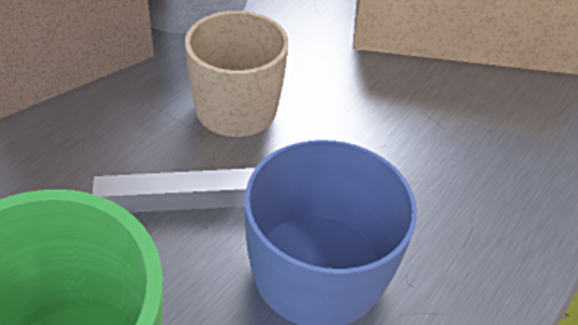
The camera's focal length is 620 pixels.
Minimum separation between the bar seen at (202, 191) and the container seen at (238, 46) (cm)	3.0
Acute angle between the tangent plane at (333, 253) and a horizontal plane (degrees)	0
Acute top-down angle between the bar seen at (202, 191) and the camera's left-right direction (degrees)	7
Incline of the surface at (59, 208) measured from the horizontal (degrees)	86
